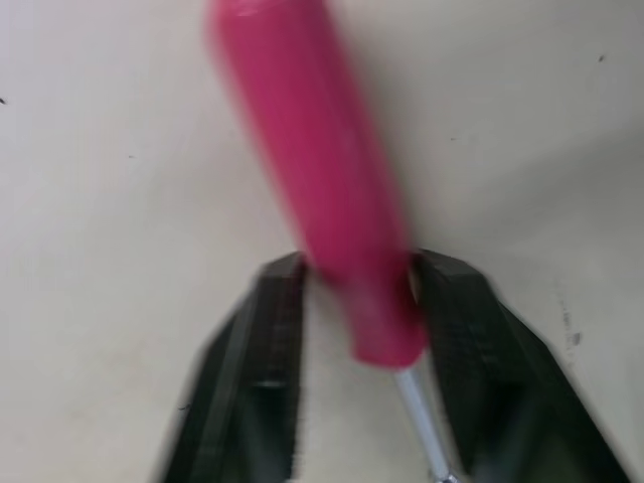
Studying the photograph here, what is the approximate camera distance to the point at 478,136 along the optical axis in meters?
0.089

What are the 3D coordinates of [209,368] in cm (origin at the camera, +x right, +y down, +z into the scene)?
(-1.8, 2.1, 6.4)

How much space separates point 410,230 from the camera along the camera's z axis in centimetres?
9.6

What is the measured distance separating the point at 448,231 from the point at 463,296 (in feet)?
0.091

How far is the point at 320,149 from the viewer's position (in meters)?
0.074

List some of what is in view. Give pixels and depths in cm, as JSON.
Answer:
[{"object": "screwdriver", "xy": [311, 151], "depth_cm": 7.5}]

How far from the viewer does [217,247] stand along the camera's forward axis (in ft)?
0.312

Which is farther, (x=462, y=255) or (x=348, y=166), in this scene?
(x=462, y=255)

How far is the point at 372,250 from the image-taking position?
0.289ft

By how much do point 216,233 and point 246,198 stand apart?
0.038ft

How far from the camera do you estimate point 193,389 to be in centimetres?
6.2

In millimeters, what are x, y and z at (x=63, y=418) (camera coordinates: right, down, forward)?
(-76, 54, 116)

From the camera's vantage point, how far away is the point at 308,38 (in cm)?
6.7

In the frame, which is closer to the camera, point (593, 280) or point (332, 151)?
point (332, 151)

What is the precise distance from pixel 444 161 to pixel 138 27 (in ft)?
0.227

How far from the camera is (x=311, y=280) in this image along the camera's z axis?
96 mm

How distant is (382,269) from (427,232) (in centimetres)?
1.5

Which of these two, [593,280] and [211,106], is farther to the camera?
[593,280]
